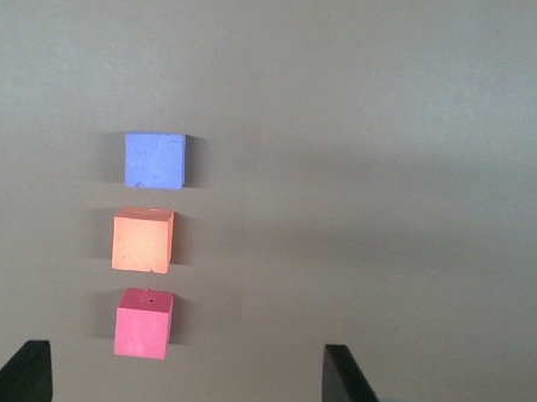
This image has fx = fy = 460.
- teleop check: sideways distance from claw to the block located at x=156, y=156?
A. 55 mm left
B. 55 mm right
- A
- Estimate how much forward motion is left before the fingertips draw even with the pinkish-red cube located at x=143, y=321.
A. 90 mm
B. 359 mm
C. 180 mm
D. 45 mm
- B
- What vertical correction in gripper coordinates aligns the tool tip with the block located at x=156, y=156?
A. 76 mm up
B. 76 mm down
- A
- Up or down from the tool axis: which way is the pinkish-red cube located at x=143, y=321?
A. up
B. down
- B
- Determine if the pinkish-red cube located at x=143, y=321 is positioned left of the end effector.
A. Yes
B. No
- A
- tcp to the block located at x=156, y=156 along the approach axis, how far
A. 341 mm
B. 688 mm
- A
